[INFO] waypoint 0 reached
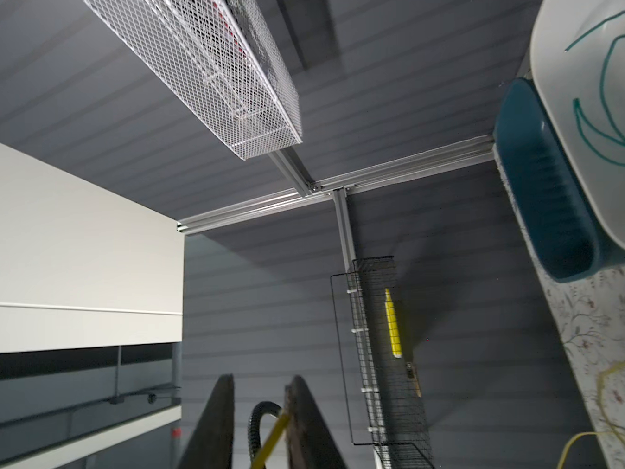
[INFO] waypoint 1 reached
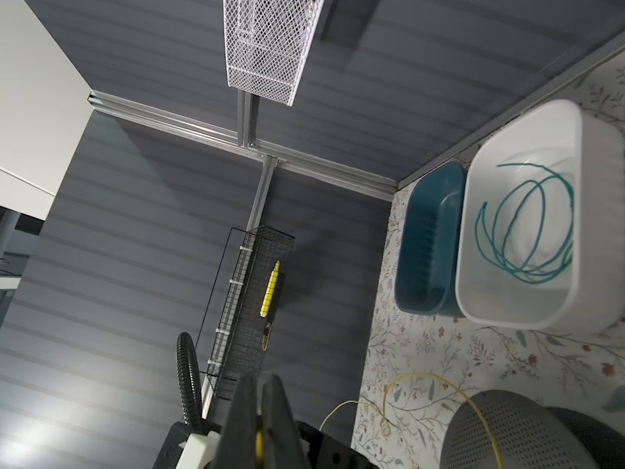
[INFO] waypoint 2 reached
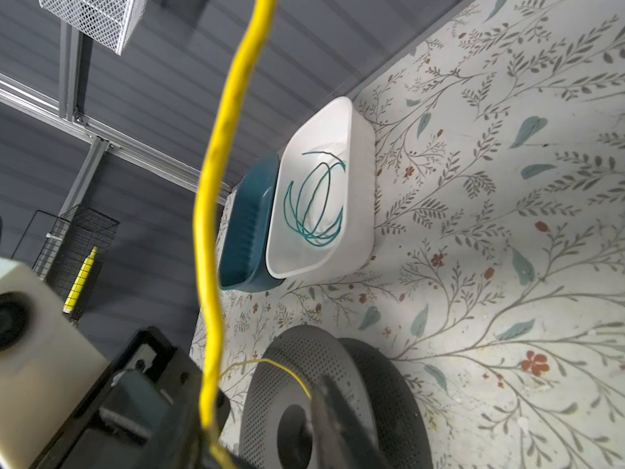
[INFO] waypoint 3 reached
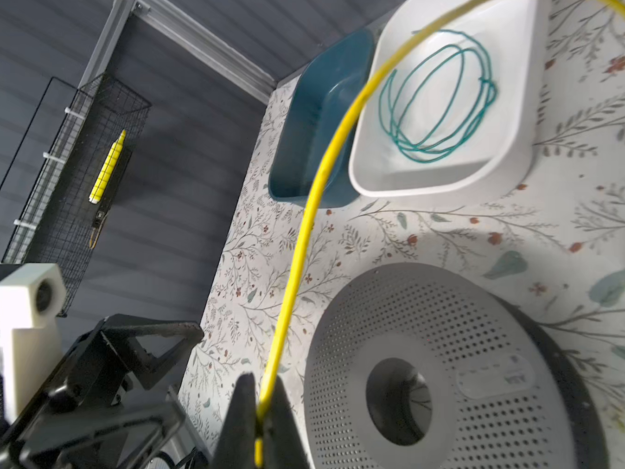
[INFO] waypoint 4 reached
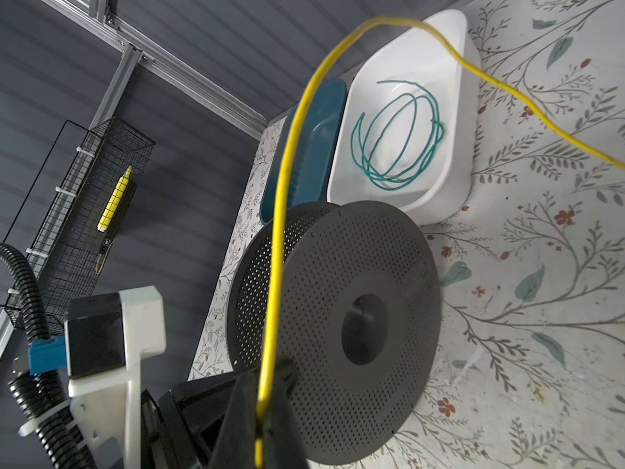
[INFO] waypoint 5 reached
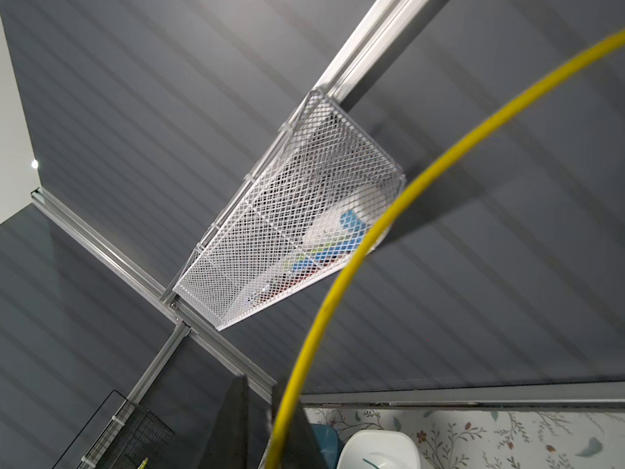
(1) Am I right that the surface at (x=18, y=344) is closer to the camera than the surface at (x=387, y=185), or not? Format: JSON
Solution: {"value": false}
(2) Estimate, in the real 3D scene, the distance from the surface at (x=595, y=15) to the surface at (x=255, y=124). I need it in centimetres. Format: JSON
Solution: {"value_cm": 29}
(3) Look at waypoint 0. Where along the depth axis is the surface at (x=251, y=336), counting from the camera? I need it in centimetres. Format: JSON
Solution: {"value_cm": 90}
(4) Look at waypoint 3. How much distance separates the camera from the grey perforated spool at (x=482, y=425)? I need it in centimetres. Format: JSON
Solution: {"value_cm": 22}
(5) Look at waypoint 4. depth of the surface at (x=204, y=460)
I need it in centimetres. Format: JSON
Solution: {"value_cm": 16}
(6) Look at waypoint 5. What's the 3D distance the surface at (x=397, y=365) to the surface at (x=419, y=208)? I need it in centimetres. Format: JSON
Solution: {"value_cm": 36}
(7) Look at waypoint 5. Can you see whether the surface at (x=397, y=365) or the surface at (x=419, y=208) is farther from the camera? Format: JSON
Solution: {"value": "surface at (x=397, y=365)"}
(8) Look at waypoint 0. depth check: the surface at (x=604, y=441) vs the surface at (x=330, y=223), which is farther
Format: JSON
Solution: {"value": "surface at (x=330, y=223)"}
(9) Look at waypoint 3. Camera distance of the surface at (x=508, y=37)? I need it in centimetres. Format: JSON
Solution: {"value_cm": 35}
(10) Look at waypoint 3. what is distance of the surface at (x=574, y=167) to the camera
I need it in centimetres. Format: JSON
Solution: {"value_cm": 28}
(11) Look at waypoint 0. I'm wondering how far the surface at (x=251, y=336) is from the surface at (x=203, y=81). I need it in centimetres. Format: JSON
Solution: {"value_cm": 72}
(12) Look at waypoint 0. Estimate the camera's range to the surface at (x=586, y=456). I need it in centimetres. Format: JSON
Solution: {"value_cm": 69}
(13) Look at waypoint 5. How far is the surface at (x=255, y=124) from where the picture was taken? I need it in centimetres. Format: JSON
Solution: {"value_cm": 38}
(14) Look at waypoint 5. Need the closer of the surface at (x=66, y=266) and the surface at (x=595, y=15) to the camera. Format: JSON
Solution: {"value": "surface at (x=595, y=15)"}
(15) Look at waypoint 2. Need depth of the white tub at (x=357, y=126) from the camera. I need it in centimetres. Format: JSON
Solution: {"value_cm": 42}
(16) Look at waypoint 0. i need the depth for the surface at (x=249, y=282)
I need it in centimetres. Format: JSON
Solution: {"value_cm": 94}
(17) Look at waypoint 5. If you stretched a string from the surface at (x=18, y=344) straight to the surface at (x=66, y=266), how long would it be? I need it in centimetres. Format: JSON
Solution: {"value_cm": 20}
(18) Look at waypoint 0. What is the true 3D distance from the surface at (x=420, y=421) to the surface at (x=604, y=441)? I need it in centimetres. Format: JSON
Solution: {"value_cm": 28}
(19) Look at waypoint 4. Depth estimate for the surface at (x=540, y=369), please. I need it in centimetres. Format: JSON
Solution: {"value_cm": 28}
